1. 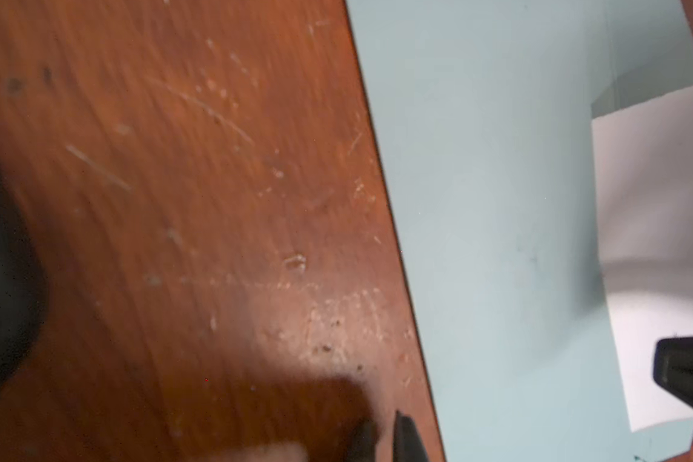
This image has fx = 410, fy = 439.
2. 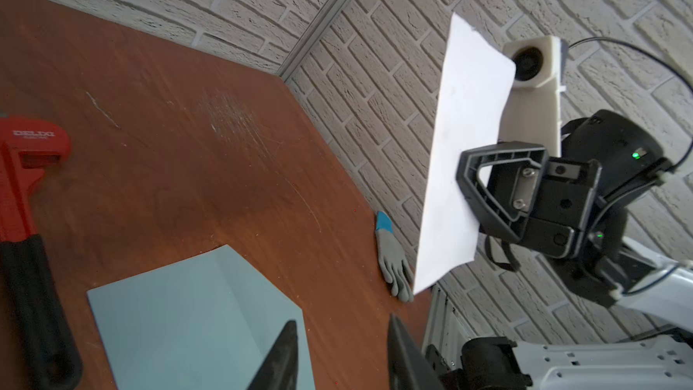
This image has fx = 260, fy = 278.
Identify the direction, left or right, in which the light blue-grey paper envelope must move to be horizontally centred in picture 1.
left
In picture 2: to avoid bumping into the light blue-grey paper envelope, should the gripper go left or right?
right
